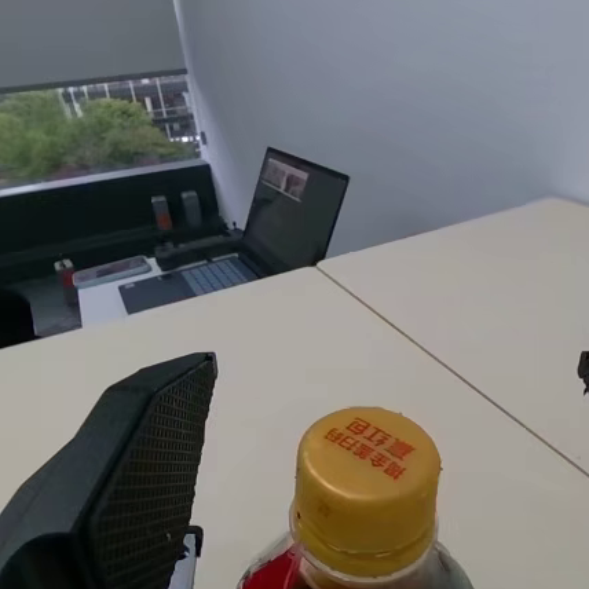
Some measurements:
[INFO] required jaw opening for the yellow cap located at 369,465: 2 cm
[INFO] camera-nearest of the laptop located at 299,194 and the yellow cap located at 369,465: the yellow cap
